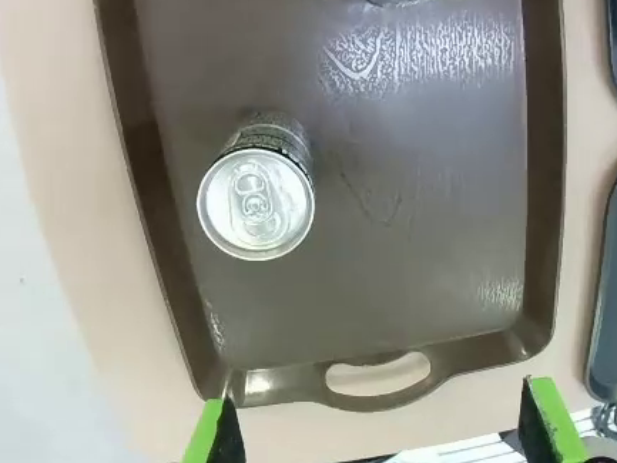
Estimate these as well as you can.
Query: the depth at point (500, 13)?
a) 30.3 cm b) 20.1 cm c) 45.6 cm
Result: a)
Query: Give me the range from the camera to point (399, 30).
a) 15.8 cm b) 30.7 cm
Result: b)
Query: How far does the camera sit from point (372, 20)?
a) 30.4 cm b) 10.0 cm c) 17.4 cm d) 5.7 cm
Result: a)
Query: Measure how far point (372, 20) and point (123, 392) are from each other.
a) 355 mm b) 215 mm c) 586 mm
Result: a)
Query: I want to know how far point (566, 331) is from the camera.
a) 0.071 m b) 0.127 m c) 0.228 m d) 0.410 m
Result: d)
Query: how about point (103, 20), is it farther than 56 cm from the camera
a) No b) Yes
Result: a)
